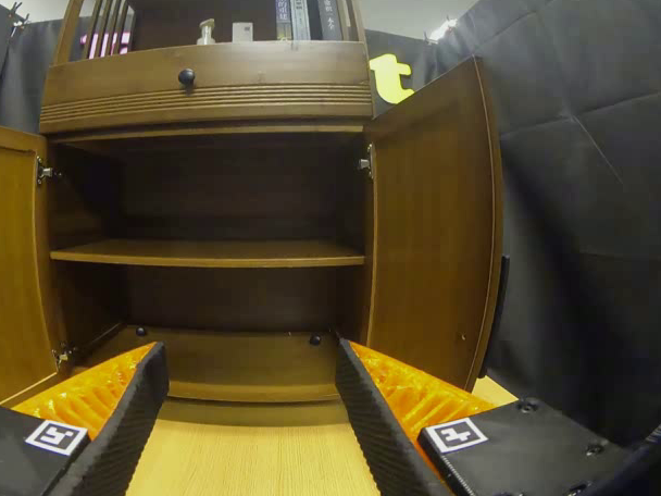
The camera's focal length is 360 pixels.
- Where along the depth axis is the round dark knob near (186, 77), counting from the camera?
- I'd estimate 42.8 centimeters.
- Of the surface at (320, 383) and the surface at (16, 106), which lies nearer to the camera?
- The surface at (320, 383), it seems.
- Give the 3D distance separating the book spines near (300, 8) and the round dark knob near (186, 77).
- Close to 37.5 centimeters.
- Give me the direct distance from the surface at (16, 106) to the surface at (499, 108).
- Roughly 182.0 centimeters.
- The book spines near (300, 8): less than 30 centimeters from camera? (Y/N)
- N
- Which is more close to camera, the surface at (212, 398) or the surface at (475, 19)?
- The surface at (212, 398) is nearer.
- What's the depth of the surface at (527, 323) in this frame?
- Roughly 97.5 centimeters from the viewpoint.
